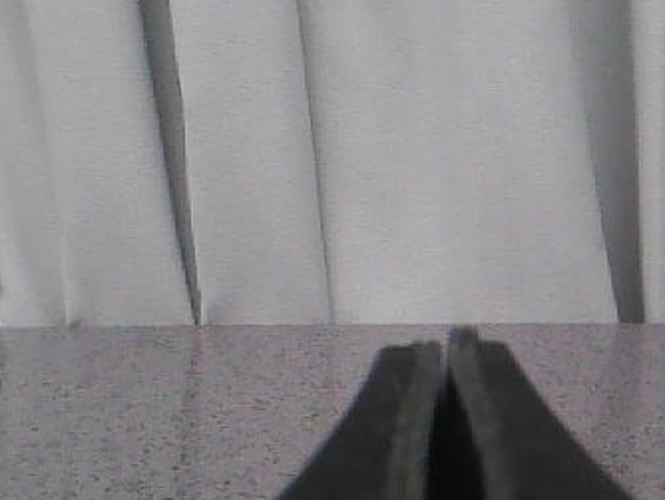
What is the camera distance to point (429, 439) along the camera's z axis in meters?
0.101

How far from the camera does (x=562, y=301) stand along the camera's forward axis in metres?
0.637

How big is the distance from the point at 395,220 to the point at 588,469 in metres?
0.564

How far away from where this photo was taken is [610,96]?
0.624 m

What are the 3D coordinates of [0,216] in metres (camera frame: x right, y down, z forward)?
(-0.217, -0.024, 0.679)

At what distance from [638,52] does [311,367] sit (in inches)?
11.21

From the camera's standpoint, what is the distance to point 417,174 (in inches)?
25.15

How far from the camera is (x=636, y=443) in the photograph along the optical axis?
45.0 centimetres

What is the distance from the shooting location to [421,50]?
0.622m

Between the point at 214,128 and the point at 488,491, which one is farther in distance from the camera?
the point at 214,128

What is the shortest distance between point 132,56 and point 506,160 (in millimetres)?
248

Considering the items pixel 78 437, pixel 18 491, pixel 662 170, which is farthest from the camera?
pixel 662 170

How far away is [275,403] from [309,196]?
166 mm

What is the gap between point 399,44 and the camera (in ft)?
2.053

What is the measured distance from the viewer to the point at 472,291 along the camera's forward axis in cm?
64.5

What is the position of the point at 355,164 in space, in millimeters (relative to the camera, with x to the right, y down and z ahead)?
(15, -57, 648)

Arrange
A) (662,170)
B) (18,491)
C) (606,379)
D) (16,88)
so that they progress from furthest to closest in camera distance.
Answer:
(16,88), (662,170), (606,379), (18,491)

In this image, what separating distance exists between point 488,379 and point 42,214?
60.5cm

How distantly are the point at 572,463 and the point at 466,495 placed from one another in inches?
0.59

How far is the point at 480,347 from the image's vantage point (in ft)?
0.392

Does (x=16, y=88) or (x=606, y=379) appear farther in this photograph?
(x=16, y=88)

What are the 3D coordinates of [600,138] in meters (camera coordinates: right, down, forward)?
(0.177, -0.074, 0.631)

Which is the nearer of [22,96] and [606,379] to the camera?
[606,379]
